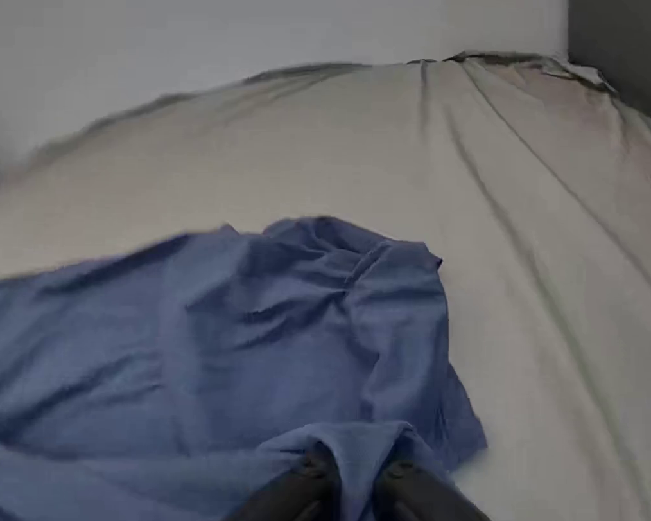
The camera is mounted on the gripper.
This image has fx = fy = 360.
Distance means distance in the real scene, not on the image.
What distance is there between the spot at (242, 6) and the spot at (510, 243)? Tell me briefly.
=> Looks like 96.9 centimeters.
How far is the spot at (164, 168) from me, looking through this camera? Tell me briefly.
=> Around 55.0 centimeters.
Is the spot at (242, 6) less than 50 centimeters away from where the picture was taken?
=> Nope
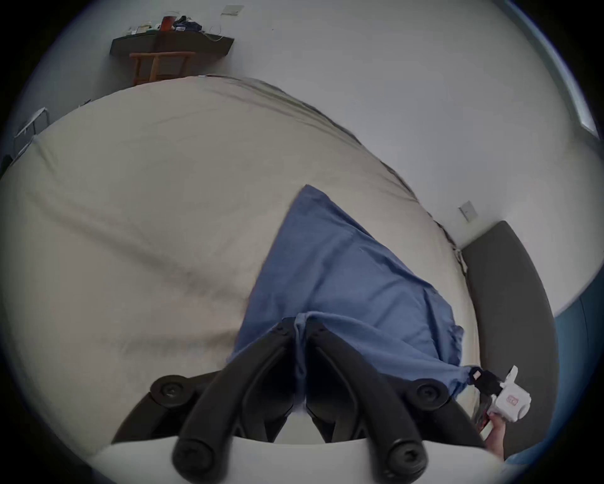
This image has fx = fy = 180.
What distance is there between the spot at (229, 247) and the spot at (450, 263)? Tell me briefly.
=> Looks like 105.2 centimeters.
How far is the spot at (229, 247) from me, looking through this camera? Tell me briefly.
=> Around 21.2 centimeters.
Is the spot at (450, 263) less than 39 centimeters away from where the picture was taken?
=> Nope
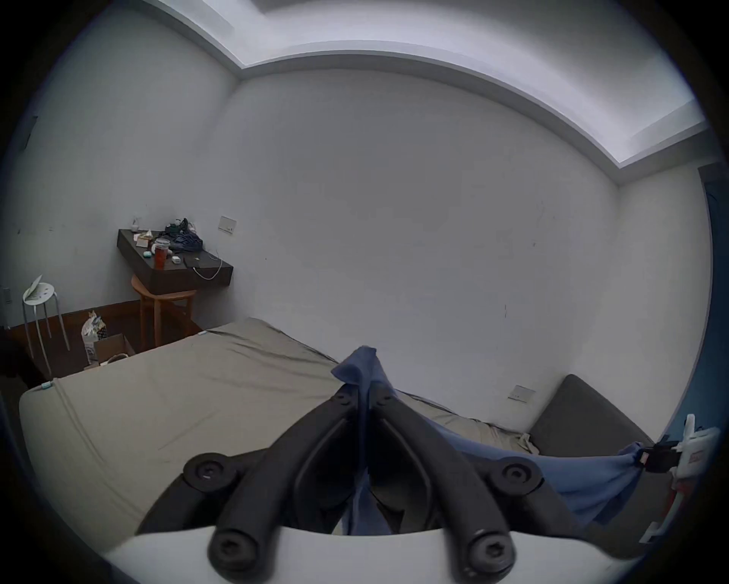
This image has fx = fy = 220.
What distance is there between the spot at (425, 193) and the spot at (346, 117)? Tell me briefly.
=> Looks like 69.0 centimeters.
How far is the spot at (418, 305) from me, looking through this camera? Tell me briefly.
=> Around 106.0 centimeters.
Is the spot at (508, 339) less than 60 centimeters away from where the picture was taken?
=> Nope
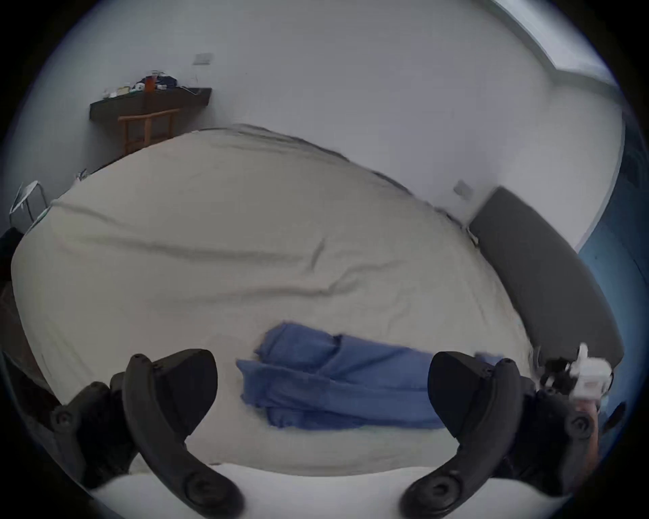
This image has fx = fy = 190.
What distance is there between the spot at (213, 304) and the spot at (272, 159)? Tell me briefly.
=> Looks like 64.6 centimeters.
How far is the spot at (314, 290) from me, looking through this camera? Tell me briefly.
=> Around 31.7 centimeters.
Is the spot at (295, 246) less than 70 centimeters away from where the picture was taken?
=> Yep
